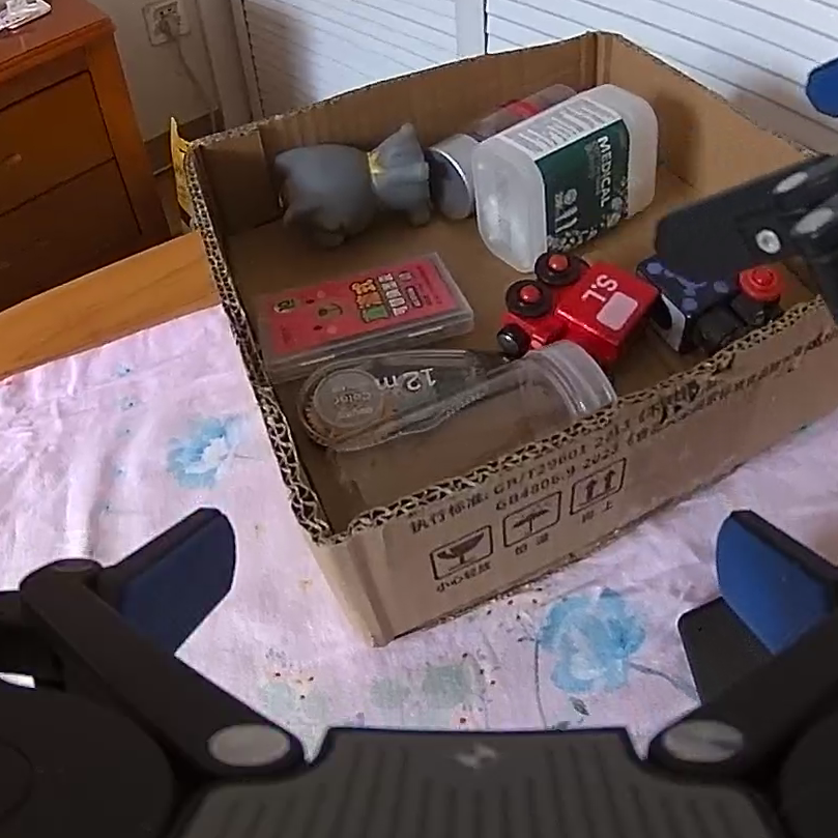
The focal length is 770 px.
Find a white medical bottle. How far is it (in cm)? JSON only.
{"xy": [574, 170], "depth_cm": 33.1}
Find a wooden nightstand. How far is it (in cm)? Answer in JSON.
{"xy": [4, 179], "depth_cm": 91.8}
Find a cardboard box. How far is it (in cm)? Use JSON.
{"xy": [407, 562], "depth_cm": 21.5}
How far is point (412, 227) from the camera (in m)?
0.39
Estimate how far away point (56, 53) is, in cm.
87.2
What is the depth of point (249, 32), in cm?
138.2
